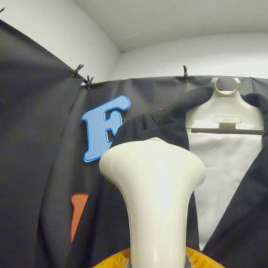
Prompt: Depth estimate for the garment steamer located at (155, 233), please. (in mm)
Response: 105 mm, roughly.

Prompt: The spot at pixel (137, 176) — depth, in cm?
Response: Somewhere near 13.5 cm.

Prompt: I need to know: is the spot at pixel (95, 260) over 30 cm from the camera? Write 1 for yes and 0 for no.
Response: 0

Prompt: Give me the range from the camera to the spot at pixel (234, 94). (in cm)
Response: I'd say 33.9 cm.

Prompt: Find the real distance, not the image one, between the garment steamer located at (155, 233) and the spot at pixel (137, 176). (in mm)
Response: My estimate is 46 mm.

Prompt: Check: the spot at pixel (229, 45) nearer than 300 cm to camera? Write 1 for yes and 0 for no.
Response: 1

